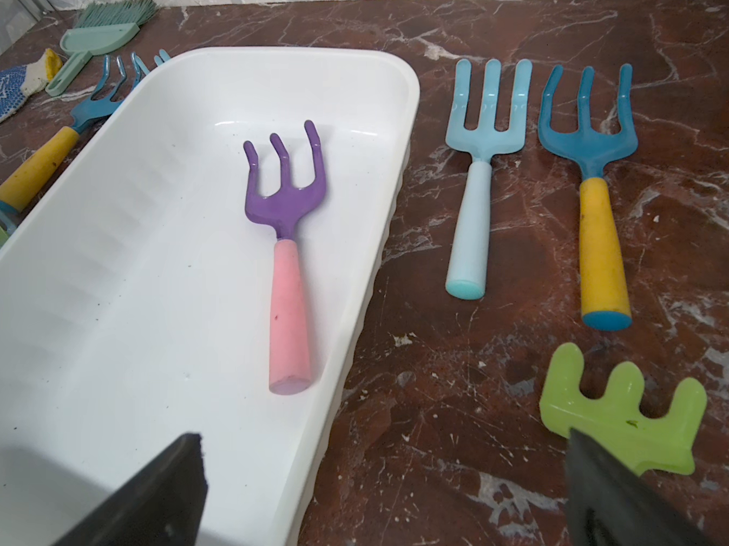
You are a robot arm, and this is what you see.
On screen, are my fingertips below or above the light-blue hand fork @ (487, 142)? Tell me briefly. The fingertips appear below the light-blue hand fork @ (487, 142) in the photo.
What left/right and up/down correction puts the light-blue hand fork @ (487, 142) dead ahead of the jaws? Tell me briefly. Just 87 mm to the right and 20 mm up.
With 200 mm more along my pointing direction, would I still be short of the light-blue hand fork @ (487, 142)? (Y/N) Y
